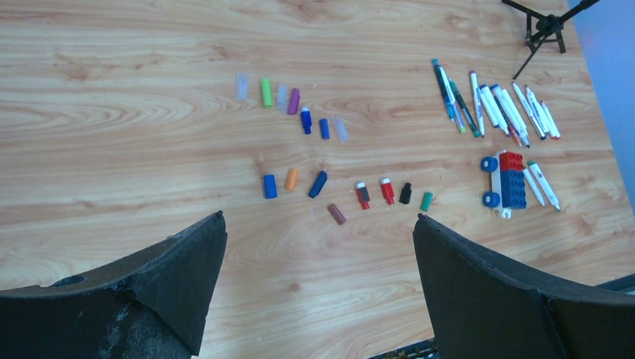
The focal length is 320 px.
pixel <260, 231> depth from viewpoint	43.7 cm
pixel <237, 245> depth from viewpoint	42.4 cm
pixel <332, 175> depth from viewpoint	48.7 cm
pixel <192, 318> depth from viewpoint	11.0 cm
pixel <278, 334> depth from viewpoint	41.7 cm
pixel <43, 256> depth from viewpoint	35.7 cm
